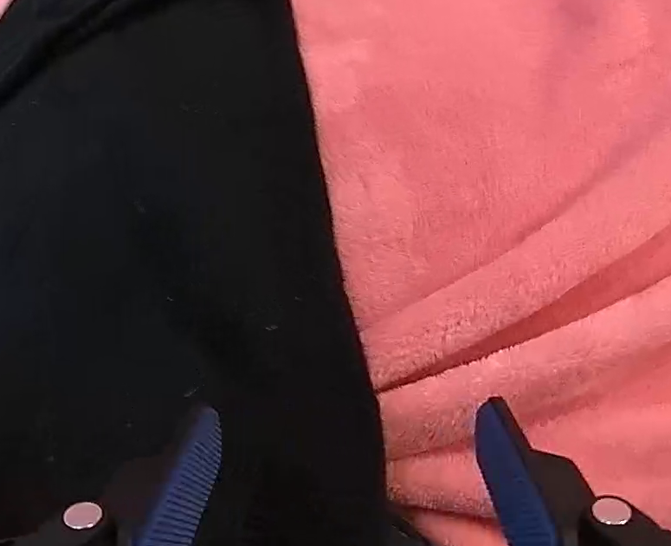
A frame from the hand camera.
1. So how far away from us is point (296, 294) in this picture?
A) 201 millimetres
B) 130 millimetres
A
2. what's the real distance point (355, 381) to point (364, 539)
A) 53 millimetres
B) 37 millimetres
A
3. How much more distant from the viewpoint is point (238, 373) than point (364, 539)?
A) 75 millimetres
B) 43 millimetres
B
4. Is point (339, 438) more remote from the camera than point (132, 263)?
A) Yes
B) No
B
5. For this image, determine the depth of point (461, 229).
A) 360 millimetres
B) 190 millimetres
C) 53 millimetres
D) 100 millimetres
B
